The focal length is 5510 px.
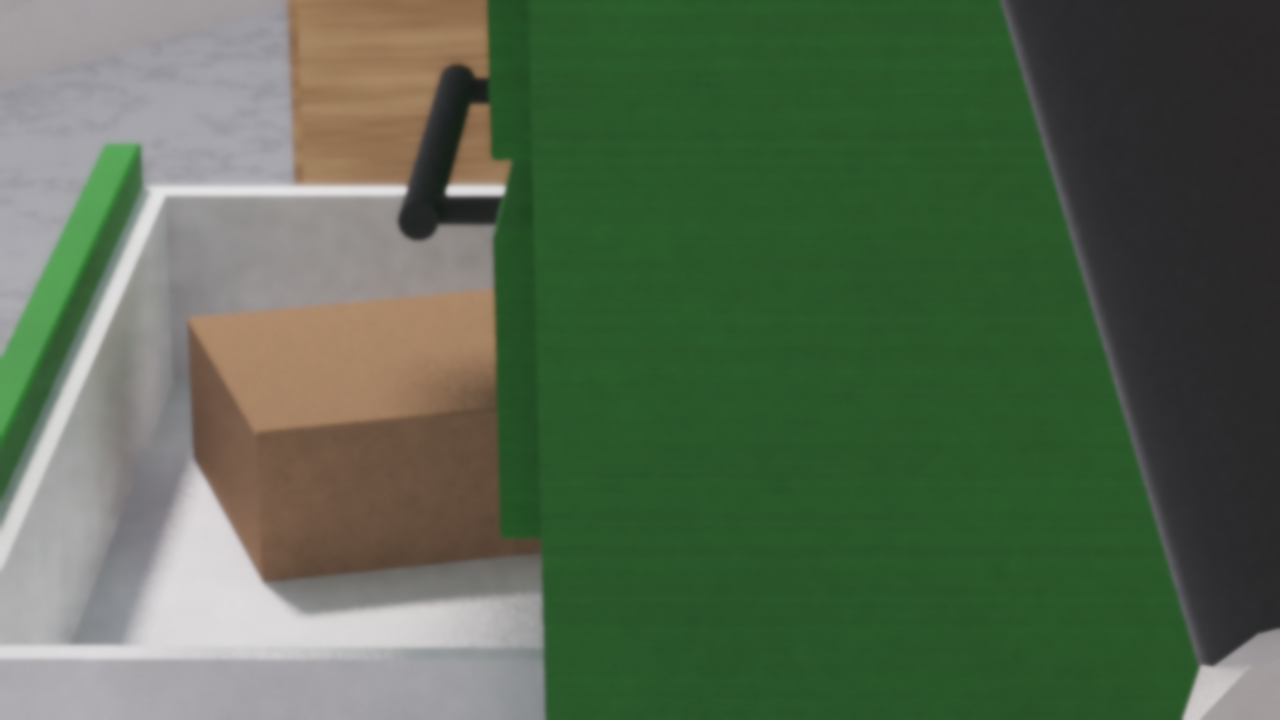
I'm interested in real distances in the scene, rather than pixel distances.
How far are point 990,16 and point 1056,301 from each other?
0.070m

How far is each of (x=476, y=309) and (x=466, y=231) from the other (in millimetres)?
67

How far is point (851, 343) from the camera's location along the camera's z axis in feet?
4.230

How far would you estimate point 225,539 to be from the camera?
5.258 ft

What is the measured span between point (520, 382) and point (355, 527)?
0.851ft

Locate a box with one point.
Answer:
(352, 433)

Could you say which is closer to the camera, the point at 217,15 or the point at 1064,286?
the point at 1064,286

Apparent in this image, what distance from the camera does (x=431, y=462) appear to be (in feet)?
5.151

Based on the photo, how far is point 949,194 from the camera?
1.277 metres

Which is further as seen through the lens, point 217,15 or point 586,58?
point 217,15

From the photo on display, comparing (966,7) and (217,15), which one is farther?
(217,15)

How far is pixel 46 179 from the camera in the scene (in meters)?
4.991

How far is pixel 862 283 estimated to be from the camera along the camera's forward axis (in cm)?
128.5

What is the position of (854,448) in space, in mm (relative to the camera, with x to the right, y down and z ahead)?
(51, 21, 1298)

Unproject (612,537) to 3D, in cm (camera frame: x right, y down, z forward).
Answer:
(-0.7, 4.2, 130.8)

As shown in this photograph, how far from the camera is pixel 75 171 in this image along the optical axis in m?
5.013

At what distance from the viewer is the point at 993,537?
1303mm

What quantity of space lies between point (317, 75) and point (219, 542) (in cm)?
195.9
